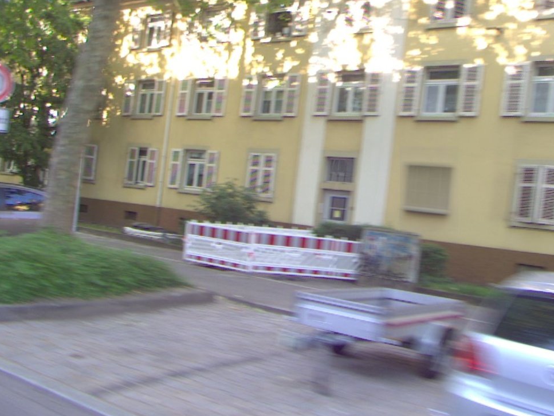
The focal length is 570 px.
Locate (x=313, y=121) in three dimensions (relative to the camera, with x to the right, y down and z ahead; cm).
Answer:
(133, -293, 2022)

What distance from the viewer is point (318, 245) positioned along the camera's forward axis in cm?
1393

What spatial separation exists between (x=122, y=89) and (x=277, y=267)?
16.2 m

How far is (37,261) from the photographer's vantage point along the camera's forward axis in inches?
304

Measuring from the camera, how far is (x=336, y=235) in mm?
14723

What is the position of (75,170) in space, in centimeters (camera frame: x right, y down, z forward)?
(-321, -58, 943)

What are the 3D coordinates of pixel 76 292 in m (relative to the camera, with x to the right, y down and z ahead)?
(-2.76, 1.14, 8.04)

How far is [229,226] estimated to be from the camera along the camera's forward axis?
15.9 m

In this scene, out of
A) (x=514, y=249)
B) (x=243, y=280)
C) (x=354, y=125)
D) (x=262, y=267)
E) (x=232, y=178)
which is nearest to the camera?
(x=243, y=280)

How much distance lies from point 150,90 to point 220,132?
493 centimetres

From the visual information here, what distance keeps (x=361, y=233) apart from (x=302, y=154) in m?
6.33

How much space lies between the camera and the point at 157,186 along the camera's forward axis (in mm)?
24862

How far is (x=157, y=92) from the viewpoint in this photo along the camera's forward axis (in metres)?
25.2

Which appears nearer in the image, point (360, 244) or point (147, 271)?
point (147, 271)

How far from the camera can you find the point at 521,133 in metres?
16.1

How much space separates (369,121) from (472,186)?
163 inches

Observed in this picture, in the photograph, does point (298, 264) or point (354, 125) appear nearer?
point (298, 264)

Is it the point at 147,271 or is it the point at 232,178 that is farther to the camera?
the point at 232,178

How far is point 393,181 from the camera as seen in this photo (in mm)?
18338

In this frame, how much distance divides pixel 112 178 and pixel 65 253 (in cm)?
1852

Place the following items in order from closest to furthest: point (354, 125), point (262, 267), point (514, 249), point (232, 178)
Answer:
point (262, 267) < point (514, 249) < point (354, 125) < point (232, 178)

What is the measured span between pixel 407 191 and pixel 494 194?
9.20 ft

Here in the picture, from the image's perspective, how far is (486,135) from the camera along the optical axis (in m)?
16.6
